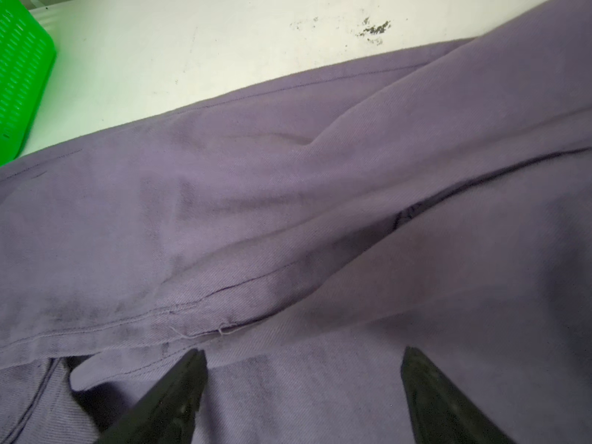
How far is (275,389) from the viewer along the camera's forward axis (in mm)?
165

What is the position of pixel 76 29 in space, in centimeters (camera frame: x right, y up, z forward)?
(-30.9, 25.3, 35.9)

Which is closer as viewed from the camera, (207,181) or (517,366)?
(517,366)

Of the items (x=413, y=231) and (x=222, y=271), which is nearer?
(x=413, y=231)

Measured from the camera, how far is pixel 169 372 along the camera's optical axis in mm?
80

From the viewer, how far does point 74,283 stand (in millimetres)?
230

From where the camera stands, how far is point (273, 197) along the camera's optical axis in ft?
0.669

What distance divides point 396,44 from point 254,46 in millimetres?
144

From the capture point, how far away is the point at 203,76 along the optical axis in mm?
272

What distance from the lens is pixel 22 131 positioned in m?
0.308

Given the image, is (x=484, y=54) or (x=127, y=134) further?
(x=127, y=134)

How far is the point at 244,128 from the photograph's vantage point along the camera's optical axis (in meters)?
0.234

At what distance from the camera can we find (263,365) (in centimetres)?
17.0

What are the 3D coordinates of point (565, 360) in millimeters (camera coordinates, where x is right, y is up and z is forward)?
(150, -72, 134)

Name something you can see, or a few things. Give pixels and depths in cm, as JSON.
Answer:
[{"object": "trousers", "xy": [334, 215], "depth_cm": 16.4}]

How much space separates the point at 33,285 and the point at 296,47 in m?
0.329

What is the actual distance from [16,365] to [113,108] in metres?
0.247

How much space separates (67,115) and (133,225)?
0.637ft
